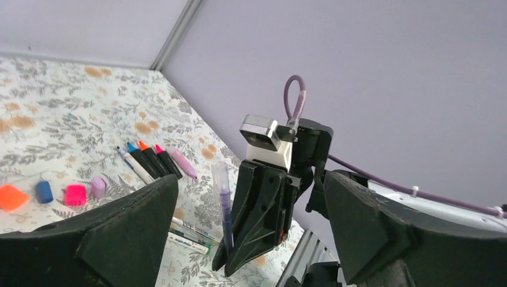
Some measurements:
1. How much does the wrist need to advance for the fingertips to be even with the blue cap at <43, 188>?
Projected onto the approach axis, the distance from the fingertips to the blue cap at <43, 188> comes to 10.9 centimeters.
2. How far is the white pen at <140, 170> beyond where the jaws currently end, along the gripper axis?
Depth-wise, along the approach, the white pen at <140, 170> lies in front of the fingers by 20.8 centimeters.
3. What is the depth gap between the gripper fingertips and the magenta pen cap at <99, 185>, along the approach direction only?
Measured along the approach axis, the fingertips are short of the magenta pen cap at <99, 185> by 12.9 centimeters.
